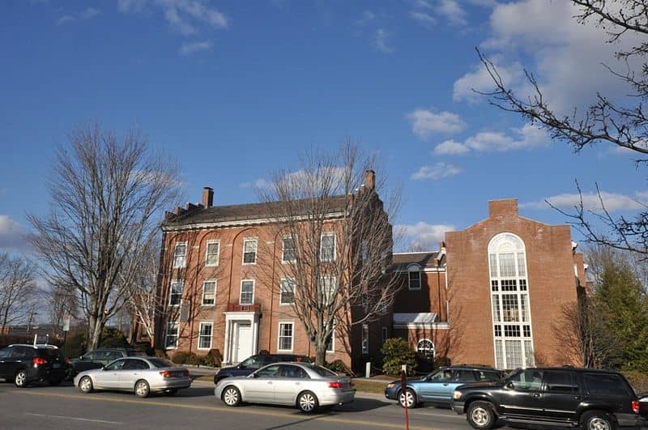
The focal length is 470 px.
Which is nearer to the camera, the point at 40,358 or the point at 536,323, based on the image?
the point at 40,358

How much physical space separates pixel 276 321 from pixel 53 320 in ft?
181

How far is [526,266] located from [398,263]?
43.3 ft

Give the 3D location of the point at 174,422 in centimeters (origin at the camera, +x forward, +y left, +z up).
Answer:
(1122, 358, -497)

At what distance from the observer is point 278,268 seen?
3247cm

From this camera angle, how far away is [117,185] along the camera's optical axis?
31.2 meters

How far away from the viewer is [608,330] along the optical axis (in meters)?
29.3

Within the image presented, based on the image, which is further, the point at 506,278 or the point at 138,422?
the point at 506,278

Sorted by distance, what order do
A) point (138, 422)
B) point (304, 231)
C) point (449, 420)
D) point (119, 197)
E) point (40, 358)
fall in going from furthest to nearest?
point (119, 197) → point (304, 231) → point (40, 358) → point (449, 420) → point (138, 422)

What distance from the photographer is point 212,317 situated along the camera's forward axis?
112 feet

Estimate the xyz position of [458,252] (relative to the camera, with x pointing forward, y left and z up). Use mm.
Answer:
(36188, -10361, -2880)

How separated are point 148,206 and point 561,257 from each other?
2906 centimetres

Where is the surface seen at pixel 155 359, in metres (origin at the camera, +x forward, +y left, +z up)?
(16.97, 6.09, -5.25)

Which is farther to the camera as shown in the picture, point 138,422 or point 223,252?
point 223,252

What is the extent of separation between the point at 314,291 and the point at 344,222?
4.11m

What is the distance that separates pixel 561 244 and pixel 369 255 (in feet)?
53.5

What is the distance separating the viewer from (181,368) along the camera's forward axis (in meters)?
17.0

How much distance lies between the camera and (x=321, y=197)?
85.0 ft

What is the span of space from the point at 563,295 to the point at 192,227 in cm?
2757

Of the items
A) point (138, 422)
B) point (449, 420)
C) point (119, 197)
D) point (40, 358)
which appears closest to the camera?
point (138, 422)

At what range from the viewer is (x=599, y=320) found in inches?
1157

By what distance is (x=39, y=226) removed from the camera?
29.9 meters

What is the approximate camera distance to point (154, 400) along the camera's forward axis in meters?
15.2
